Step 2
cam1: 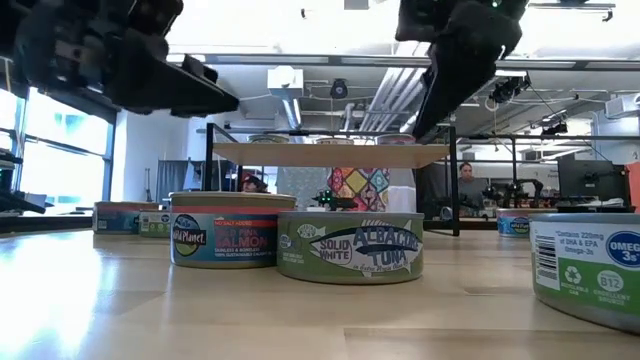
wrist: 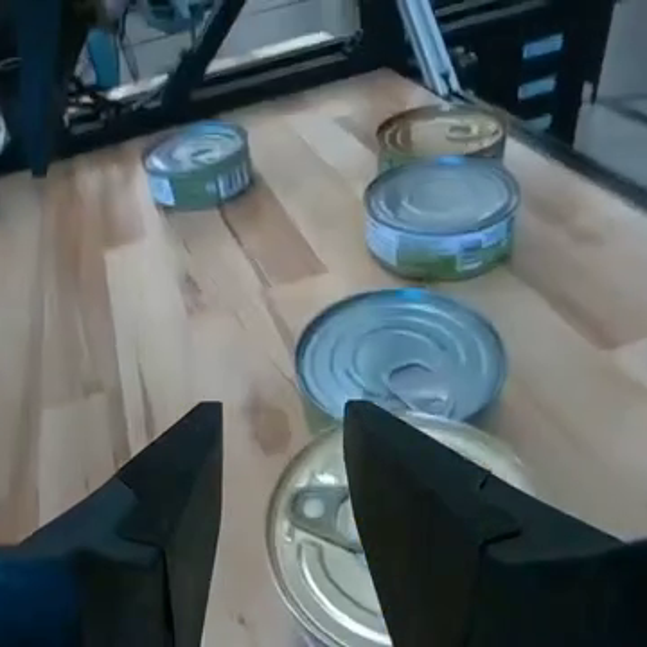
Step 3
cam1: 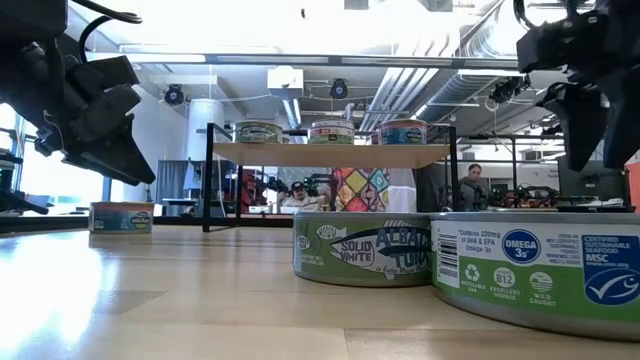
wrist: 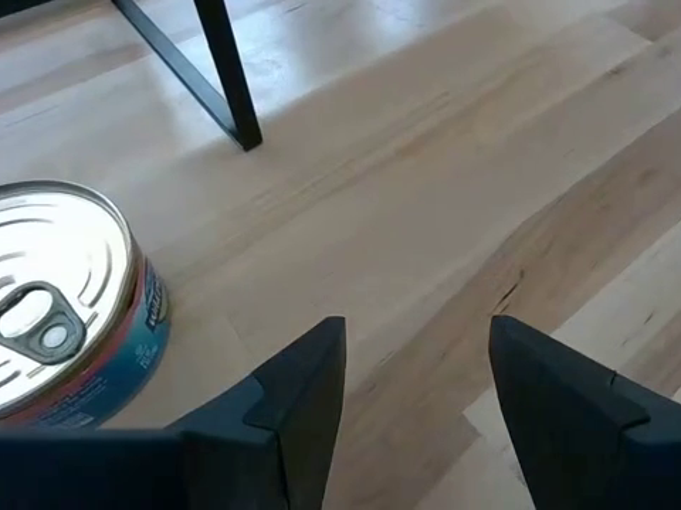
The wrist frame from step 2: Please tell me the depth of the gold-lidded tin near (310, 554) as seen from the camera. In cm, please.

18

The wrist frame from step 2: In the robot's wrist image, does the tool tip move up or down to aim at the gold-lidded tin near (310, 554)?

down

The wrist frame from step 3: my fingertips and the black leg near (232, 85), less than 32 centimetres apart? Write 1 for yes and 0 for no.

1

